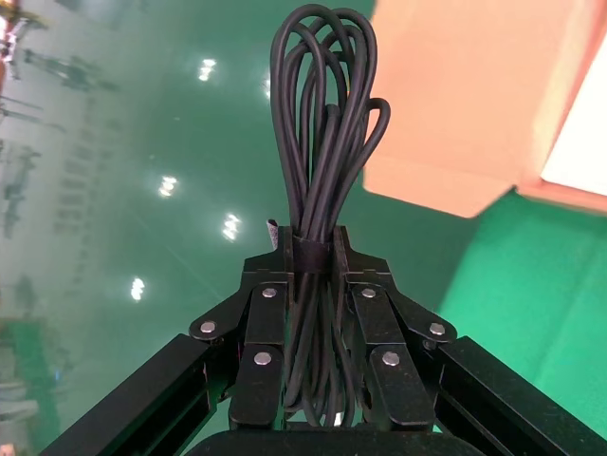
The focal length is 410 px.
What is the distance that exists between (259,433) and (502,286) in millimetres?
368

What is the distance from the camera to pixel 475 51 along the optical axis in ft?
1.370

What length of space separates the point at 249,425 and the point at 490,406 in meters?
0.053

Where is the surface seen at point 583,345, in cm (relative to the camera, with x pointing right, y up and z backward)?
(23.1, -9.7, -34.3)

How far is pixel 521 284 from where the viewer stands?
1.229 feet

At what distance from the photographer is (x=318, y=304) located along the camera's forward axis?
16.2 centimetres

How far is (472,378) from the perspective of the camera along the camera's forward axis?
94mm

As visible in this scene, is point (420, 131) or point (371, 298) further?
point (420, 131)

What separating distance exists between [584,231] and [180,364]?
1.214 ft

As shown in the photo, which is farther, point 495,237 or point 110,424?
point 495,237

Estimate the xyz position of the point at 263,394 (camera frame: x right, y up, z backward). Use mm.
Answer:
(-8, -34, -83)

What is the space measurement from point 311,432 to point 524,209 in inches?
14.66

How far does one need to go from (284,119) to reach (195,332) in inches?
3.52

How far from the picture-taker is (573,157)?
0.352 meters

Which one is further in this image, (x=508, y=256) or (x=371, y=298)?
(x=508, y=256)

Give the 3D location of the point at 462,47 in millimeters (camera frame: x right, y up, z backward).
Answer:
(162, 184, -427)

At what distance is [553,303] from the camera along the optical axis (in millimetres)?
359

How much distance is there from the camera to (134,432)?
0.078 m

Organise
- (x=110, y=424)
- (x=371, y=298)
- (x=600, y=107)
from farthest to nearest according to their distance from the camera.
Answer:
1. (x=600, y=107)
2. (x=371, y=298)
3. (x=110, y=424)

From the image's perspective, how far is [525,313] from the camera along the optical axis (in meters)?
0.370

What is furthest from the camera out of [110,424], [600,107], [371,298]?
[600,107]

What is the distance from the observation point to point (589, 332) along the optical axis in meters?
0.342

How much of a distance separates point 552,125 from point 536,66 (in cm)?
5.9
